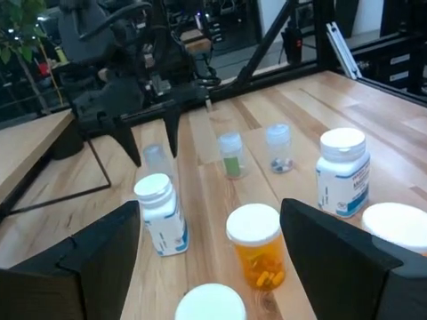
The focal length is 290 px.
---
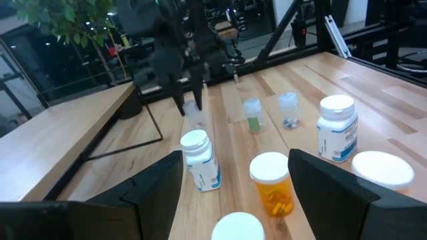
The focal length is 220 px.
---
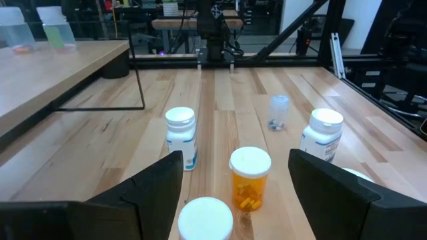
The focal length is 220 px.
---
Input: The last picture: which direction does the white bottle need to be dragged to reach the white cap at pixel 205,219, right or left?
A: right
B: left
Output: B
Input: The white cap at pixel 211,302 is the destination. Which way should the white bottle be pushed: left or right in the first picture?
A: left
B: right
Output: A
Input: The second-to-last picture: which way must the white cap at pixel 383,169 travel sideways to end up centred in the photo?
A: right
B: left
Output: B
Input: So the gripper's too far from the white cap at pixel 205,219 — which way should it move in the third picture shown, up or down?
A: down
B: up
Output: A
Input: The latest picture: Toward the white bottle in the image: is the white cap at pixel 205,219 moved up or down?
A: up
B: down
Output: A
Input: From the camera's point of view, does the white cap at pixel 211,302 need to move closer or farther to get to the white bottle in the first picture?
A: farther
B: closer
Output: A
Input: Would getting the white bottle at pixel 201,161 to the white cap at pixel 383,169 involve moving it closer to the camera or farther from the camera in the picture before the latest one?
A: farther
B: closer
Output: B
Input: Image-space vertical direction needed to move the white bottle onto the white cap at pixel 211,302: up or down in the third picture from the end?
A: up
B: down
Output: B
